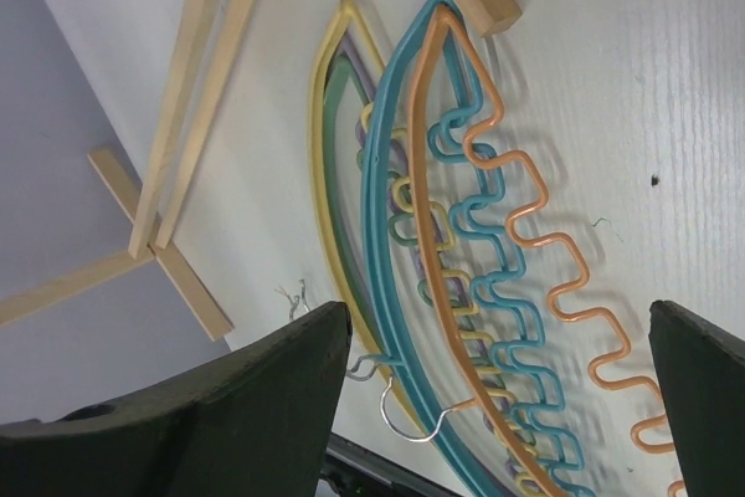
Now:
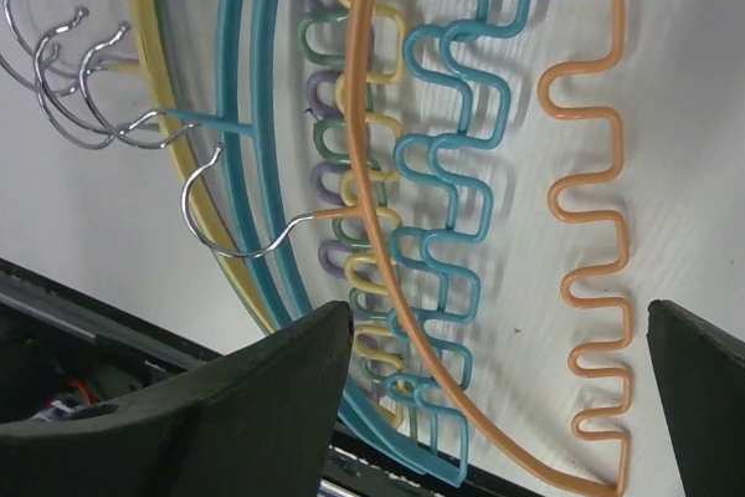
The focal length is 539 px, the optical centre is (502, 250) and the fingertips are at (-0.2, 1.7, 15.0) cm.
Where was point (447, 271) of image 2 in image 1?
[554, 432]
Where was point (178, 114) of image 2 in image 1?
[371, 358]
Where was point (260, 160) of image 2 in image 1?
[414, 381]
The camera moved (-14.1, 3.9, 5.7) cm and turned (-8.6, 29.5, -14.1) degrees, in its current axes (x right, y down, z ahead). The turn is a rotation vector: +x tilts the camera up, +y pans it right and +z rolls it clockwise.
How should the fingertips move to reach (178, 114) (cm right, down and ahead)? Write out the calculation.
In image 1: (371, 358)
Lens distortion: small
Corrected for the turn = (371, 358) rotated by (8.6, -29.5, 14.1) degrees = (-17, 208)
Shift in x = -17 − 178 = -195 px
Pixels from centre = -17 − 502 = -519 px
Depth = (focal length × move right − pixels from centre × move ahead) / shift = (539 × (-14.1) − (-519) × 5.7) / (-195) = (-7599.9 − (-2958.3)) / (-195) = -4641.6 / (-195) = 23.8 cm
Right of the camera ≈ -14.5 cm
Down from the camera ≈ -6.1 cm
Offset = (right, down, depth) − fingertips = (-14.5, -6.1, 23.8) − (-0.2, 1.7, 15.0) = (-14.3, -7.8, 8.8) cm
Between the fingers? no
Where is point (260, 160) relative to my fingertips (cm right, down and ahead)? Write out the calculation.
In image 1: (414, 381)
Lens distortion: small
Corrected for the turn = (414, 381) rotated by (8.6, -29.5, 14.1) degrees = (49, 249)
Shift in x = 49 − 260 = -211 px
Pixels from centre = 49 − 502 = -453 px
Depth = (focal length × move right − pixels from centre × move ahead) / shift = (539 × (-14.1) − (-453) × 5.7) / (-211) = (-7599.9 − (-2582.1)) / (-211) = -5017.8 / (-211) = 23.8 cm
Right of the camera = (x − centre x) × depth / focal length = (260 − 502) × 23.8 / 539 = -10.7 cm
Down from the camera = (y − centre y) × depth / focal length = (160 − 250) × 23.8 / 539 = -4.0 cm
Offset = (right, down, depth) − fingertips = (-10.7, -4.0, 23.8) − (-0.2, 1.7, 15.0) = (-10.5, -5.7, 8.8) cm
Between the fingers? no
